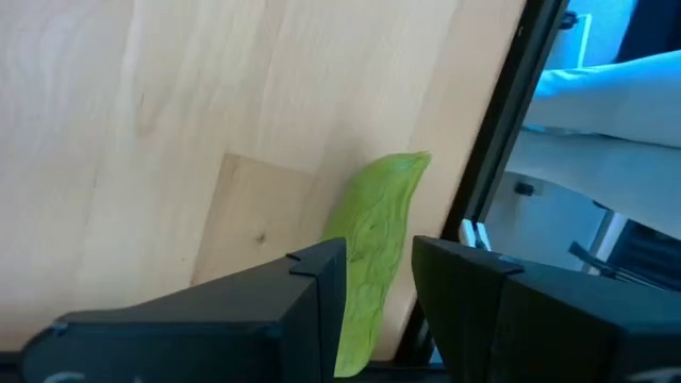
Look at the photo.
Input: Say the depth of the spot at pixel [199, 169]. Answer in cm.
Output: 15.7 cm
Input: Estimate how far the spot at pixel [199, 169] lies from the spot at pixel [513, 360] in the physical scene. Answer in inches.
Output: 5.6 in
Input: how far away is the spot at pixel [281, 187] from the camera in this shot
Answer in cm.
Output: 17.5 cm
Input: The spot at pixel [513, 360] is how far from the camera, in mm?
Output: 60 mm
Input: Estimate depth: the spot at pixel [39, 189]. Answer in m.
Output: 0.135 m
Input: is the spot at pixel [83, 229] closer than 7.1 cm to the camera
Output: No
